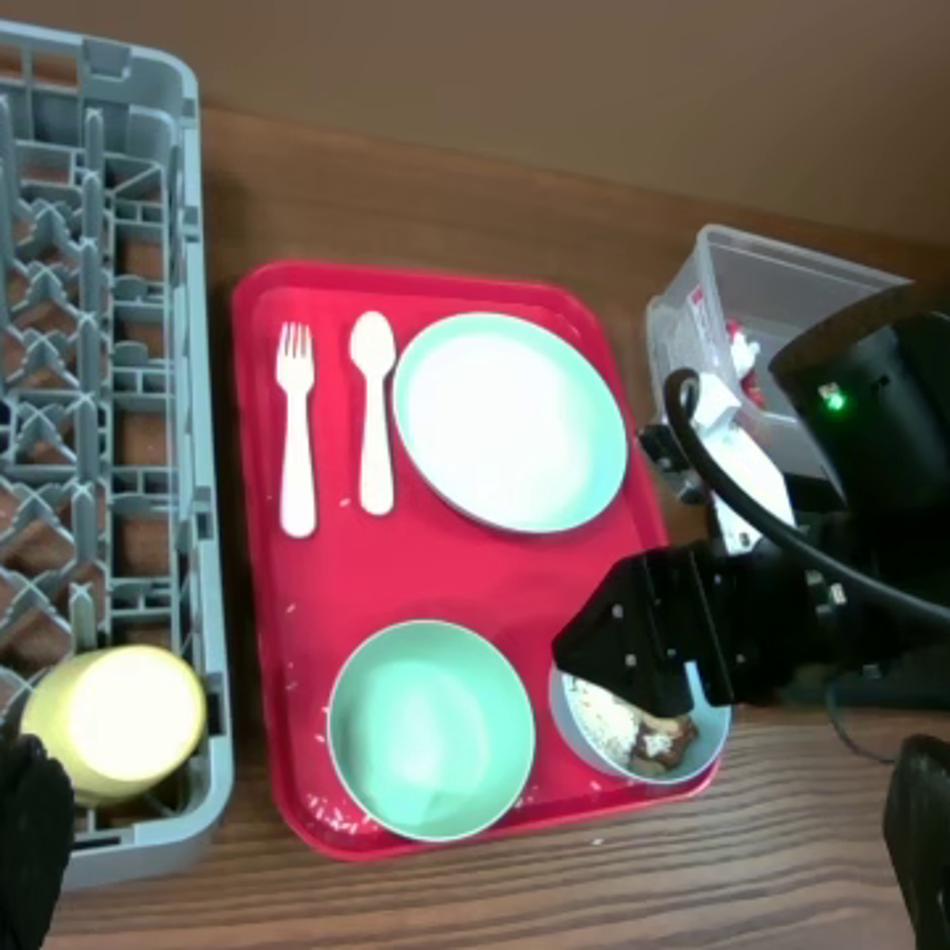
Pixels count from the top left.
Turning the picture 90 degrees anticlockwise into portrait, which half would hold the yellow cup, the top or bottom?
Answer:
bottom
If every pixel's x were replaced by width minus x, which side would the yellow cup land on, left or right?
Answer:
right
